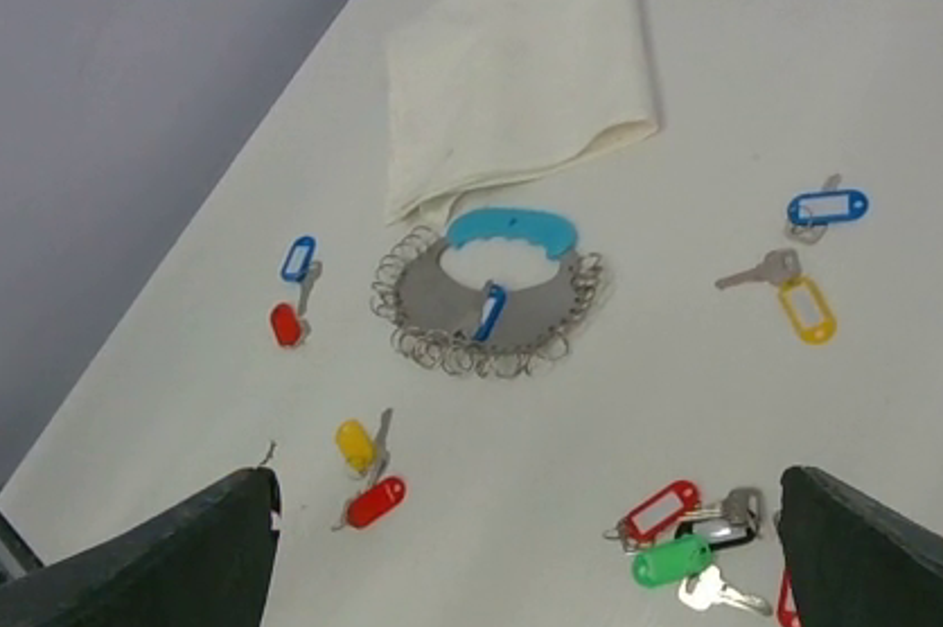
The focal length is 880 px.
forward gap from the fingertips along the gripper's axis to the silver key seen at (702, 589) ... 0.14 m.
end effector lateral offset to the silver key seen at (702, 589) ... Right 0.09 m.
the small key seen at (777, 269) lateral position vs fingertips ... Right 0.15 m.
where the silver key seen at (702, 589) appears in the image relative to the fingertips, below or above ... Below.
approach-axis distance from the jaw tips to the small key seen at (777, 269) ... 0.32 m.
